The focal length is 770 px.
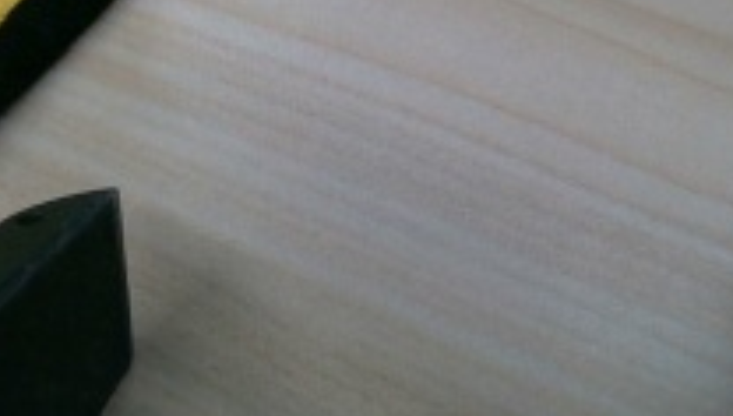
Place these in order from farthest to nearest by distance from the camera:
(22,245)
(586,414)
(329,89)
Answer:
(329,89) → (586,414) → (22,245)

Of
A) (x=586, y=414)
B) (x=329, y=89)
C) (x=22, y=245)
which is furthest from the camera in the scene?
(x=329, y=89)

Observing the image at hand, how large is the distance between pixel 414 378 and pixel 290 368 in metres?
0.016

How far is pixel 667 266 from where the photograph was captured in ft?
0.339

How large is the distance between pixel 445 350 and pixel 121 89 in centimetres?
6.3

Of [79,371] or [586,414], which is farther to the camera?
[586,414]

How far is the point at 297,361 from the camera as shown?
0.330ft

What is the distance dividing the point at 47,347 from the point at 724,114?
0.096 meters

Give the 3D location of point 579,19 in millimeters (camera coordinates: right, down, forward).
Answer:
(35, -31, 121)

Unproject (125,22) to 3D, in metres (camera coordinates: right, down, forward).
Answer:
(-0.039, -0.030, 0.124)

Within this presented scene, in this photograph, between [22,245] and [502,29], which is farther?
[502,29]

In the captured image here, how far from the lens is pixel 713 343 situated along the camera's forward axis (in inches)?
3.88

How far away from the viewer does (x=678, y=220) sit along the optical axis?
0.106 meters

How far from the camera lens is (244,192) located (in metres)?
0.111

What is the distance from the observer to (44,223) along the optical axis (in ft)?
0.240

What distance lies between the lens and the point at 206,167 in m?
0.113

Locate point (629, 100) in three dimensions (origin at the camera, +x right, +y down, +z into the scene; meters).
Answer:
(0.040, -0.016, 0.114)

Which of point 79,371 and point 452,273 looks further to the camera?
point 452,273

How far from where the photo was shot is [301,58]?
0.120 meters

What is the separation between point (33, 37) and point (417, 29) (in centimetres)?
6.1

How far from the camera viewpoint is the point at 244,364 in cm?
10.1

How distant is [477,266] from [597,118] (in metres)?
0.030
